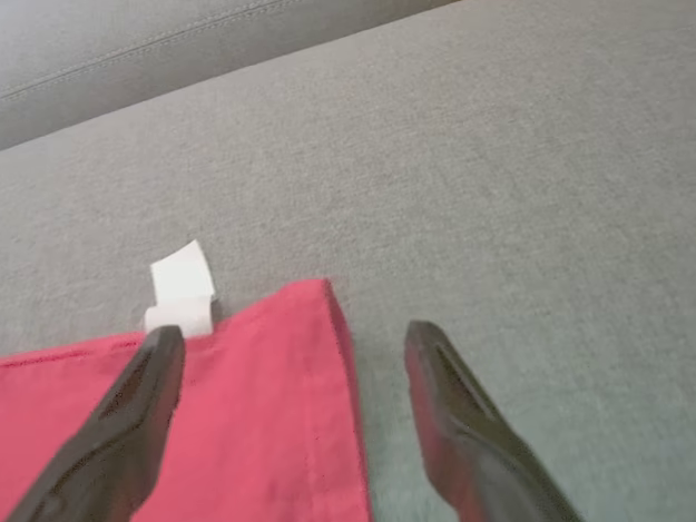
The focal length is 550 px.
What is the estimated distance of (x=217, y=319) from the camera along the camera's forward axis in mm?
218

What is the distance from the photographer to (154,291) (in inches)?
9.28

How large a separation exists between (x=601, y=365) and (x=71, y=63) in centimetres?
53.0

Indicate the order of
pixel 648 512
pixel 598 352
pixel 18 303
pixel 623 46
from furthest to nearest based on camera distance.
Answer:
pixel 623 46, pixel 18 303, pixel 598 352, pixel 648 512

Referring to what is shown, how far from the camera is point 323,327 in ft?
0.64

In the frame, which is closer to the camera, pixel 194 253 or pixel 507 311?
pixel 507 311

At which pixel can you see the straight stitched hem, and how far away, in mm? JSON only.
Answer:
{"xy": [352, 474], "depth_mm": 168}

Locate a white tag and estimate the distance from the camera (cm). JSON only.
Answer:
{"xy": [184, 289], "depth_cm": 23.2}

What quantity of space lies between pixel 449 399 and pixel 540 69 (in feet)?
0.81

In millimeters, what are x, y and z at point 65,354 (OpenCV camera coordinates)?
(-117, 39, 214)

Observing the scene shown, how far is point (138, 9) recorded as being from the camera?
20.52 inches

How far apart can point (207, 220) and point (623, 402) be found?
0.607ft

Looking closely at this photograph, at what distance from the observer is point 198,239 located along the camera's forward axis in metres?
0.25

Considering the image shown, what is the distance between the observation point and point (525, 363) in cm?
19.0

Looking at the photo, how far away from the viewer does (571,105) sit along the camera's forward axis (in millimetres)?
271

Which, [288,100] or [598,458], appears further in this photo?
[288,100]

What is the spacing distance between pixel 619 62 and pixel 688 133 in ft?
0.19

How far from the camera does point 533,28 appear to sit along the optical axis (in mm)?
324

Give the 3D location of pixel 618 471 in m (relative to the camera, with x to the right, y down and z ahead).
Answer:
(0.079, 0.062, 0.166)
